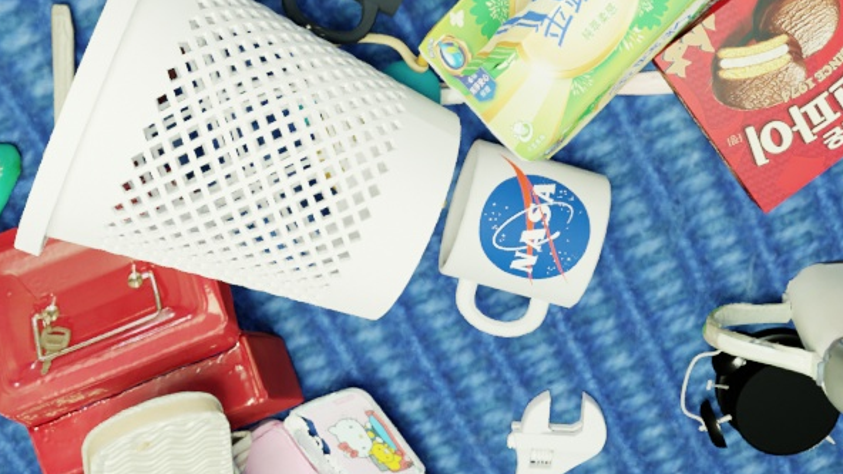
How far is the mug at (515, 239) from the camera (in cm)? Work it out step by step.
Opposite edges: (548, 160), (497, 336)
True size ≈ 12.2 cm
Apparent size = √((548 − 497)² + (336 − 160)²) = 183 px
Focal length ≈ 1310 px
Distance from the camera = focal length × true size ÷ apparent size = 1310 × 12.2 ÷ 183 = 87.3 cm
